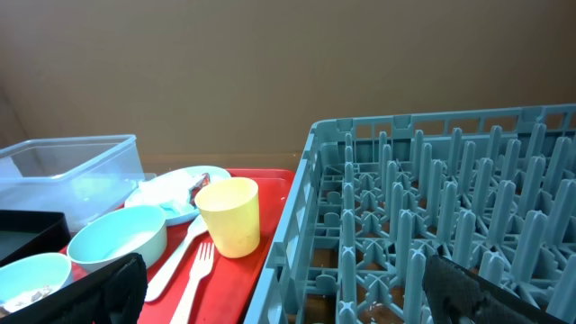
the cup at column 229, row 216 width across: 0.06 metres.
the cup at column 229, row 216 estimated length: 0.10 metres.
